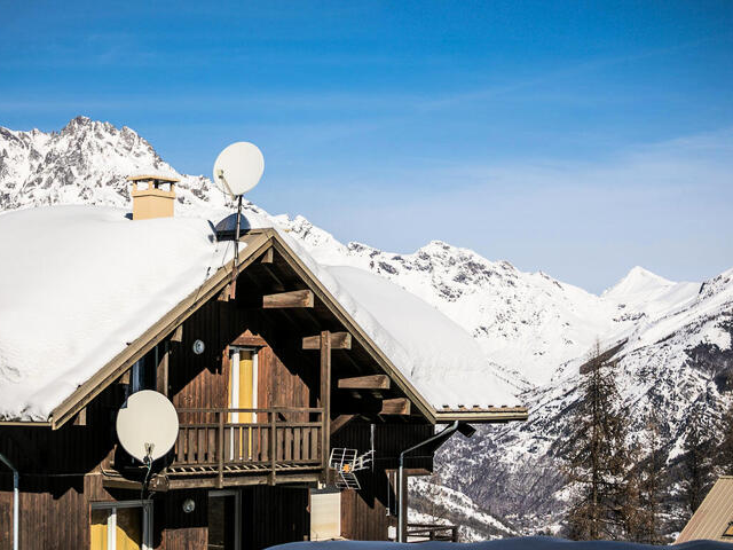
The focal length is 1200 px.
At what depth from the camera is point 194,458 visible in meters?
17.2

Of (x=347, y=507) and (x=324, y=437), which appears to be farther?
(x=347, y=507)

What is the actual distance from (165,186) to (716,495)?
2846 cm

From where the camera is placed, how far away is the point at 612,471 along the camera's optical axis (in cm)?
4092

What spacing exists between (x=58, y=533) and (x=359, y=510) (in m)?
7.61

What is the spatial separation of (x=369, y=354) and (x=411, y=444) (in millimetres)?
5291

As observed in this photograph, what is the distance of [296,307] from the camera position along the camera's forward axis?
61.7 feet

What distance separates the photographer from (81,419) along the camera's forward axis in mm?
15459

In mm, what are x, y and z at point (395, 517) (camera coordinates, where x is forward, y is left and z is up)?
(23981, -584, -4853)

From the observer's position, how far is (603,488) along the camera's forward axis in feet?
139

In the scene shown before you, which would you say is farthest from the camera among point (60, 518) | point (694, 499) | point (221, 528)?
point (694, 499)

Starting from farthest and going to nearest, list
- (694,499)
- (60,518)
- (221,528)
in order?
(694,499) > (221,528) > (60,518)

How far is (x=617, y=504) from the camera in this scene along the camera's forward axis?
41.5 metres

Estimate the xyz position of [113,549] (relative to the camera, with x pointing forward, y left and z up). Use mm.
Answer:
(17693, 3759, -4083)

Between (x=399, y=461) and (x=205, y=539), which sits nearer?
(x=205, y=539)

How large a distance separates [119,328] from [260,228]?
2.73m

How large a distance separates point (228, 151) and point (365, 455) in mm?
7194

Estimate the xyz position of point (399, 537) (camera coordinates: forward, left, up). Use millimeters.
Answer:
(23373, -636, -5132)

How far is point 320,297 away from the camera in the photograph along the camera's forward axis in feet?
60.8

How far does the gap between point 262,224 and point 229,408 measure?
3248mm

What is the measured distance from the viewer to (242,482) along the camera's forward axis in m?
17.8

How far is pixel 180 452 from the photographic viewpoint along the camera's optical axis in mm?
17022

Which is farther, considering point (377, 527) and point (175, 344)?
point (377, 527)
